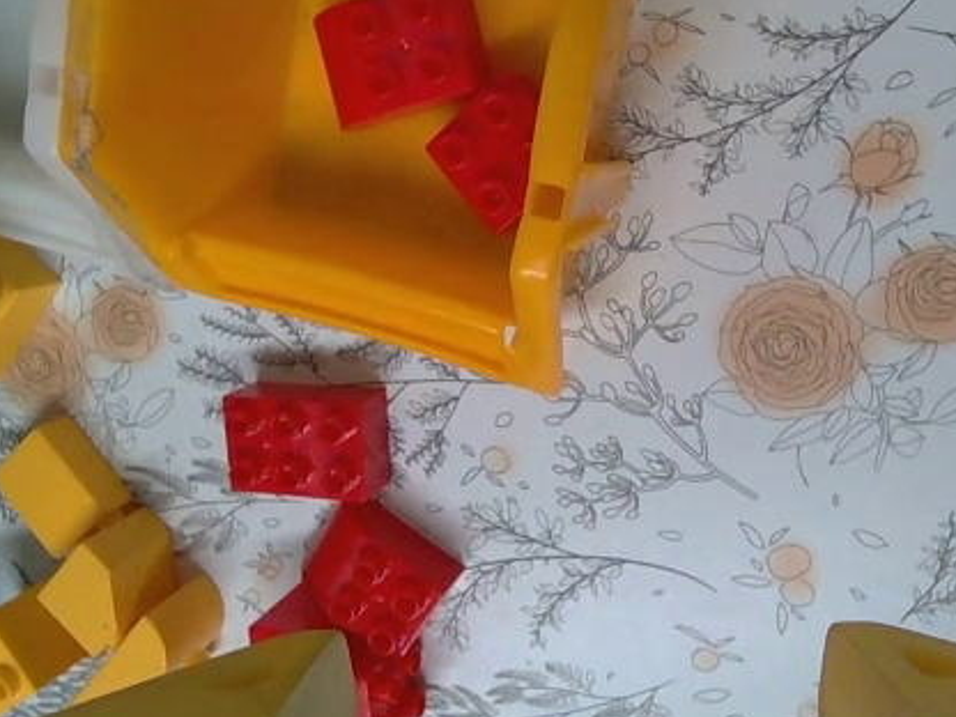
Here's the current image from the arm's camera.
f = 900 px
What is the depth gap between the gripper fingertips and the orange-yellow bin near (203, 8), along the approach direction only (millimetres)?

approx. 174 mm

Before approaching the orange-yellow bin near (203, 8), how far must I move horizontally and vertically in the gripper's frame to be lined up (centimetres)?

left 10 cm, up 5 cm

